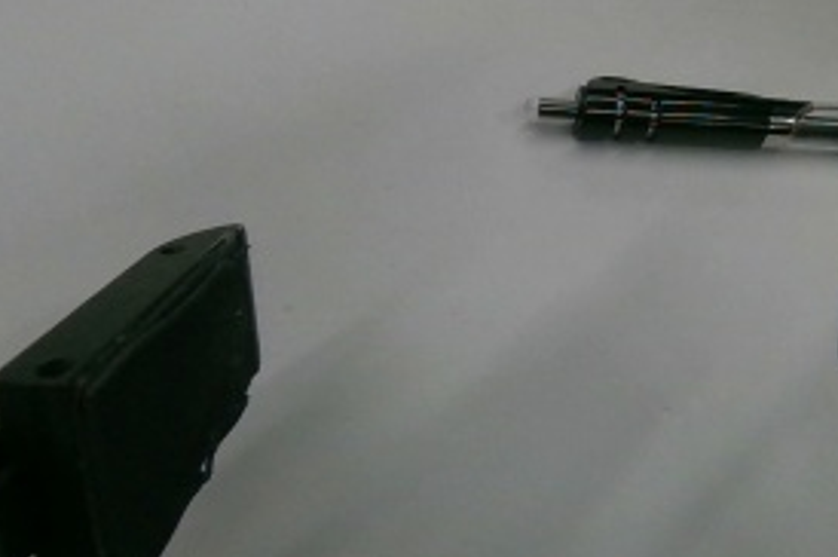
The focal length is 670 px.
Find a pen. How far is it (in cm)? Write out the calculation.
Location: (625, 111)
Edges: (783, 149), (786, 100)
Size in the image = sqrt((786 - 783)^2 + (149 - 100)^2) = 49 px
Actual size ≈ 1.2 cm
Distance from the camera = focal length * actual size / size in the image = 670 * 1.2 / 49 = 16.4 cm
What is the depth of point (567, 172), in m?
0.15
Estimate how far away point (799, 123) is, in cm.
15.2
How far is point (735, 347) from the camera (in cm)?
12.9
